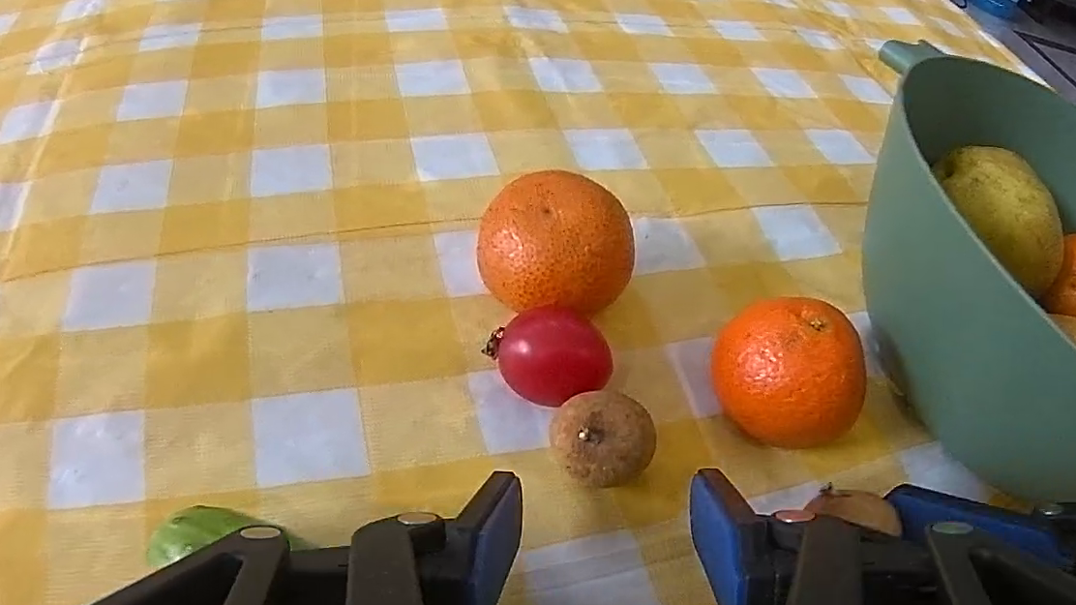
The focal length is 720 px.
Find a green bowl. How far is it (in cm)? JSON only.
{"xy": [971, 366], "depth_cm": 18.4}
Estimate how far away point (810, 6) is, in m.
0.464
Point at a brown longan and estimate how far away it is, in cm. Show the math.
Position in the image: (603, 438)
Edges: (552, 449), (656, 428)
Span in pixels = √((656 - 552)² + (449 - 428)²) = 106 px
Real span ≈ 2.7 cm
Distance from the camera = focal length × real span / span in pixels = 720 × 2.7 / 106 = 18.3 cm
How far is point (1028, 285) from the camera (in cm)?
25.1
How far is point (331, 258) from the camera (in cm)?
22.3
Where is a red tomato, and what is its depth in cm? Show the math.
Position in the image: (554, 354)
Edges: (503, 380), (600, 332)
Span in pixels = √((600 - 503)² + (380 - 332)²) = 108 px
Real span ≈ 3.0 cm
Distance from the camera = focal length × real span / span in pixels = 720 × 3.0 / 108 = 20.0 cm
